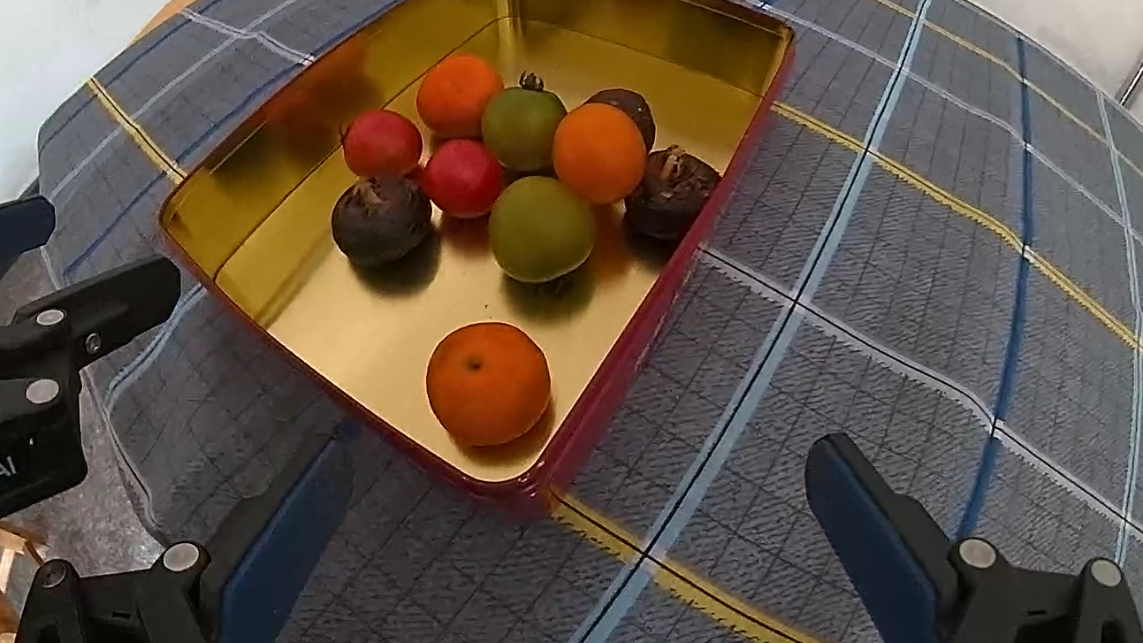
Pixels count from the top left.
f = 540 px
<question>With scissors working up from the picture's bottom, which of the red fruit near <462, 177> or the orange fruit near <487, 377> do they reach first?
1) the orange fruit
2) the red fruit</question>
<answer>1) the orange fruit</answer>
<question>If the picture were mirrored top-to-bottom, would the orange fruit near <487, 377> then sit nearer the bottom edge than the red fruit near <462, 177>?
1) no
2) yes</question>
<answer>1) no</answer>
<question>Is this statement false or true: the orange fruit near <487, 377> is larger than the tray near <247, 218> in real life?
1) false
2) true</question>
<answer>1) false</answer>
